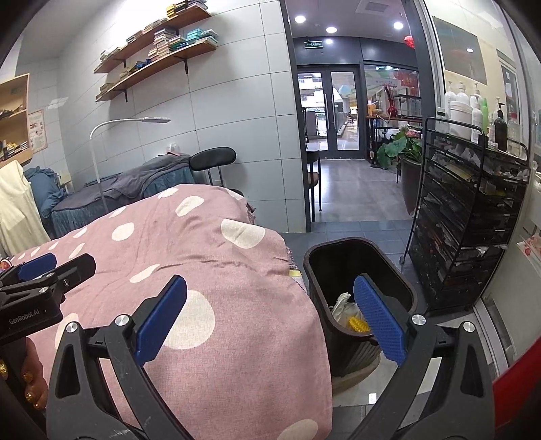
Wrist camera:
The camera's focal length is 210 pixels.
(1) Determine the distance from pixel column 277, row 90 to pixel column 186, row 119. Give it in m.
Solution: 0.696 m.
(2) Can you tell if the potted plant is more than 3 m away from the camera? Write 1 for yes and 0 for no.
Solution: 0
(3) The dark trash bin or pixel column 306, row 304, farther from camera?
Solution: The dark trash bin.
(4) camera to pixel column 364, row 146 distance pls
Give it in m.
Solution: 3.985 m.
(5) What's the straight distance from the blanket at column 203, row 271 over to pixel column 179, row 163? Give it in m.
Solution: 1.178 m.
